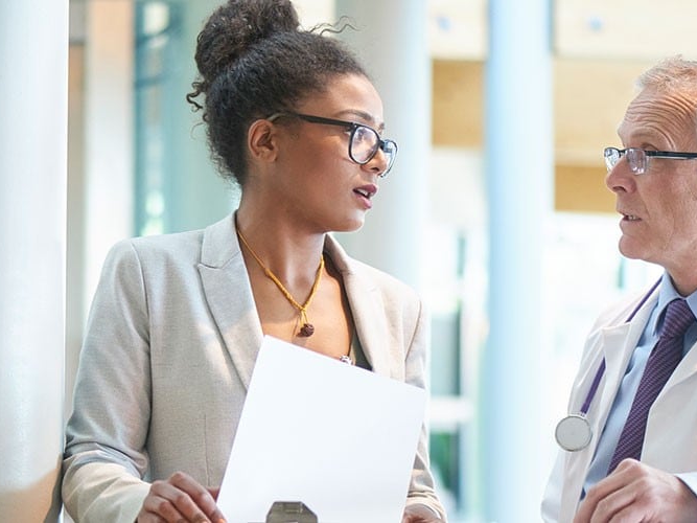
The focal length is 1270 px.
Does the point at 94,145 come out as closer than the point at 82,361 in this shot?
No

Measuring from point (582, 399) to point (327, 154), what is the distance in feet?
2.51

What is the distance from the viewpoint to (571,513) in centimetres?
241

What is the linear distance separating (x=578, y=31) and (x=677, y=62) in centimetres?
381

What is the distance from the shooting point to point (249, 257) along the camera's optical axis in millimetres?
2324

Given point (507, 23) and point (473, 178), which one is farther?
point (473, 178)

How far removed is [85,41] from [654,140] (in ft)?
13.0

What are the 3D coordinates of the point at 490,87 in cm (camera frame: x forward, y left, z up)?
(599, -67, 82)

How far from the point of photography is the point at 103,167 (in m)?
5.83

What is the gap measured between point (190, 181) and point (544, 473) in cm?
218

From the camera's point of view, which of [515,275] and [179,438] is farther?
[515,275]

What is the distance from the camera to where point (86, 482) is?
207cm

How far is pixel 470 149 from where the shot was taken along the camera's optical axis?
7642mm

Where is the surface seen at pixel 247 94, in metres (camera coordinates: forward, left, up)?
(2.32, 0.18, 0.30)

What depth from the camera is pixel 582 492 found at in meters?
2.40

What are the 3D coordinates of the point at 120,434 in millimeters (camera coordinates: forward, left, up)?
(2113, 378, -287)

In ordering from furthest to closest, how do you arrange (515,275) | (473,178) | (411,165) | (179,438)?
1. (473,178)
2. (515,275)
3. (411,165)
4. (179,438)

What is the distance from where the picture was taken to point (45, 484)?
215 cm

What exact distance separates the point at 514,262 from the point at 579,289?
310 centimetres

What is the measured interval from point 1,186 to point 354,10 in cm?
204

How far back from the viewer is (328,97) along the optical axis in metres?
2.26

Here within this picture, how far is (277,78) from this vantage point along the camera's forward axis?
2283 mm

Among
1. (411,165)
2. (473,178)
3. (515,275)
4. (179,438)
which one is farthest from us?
(473,178)
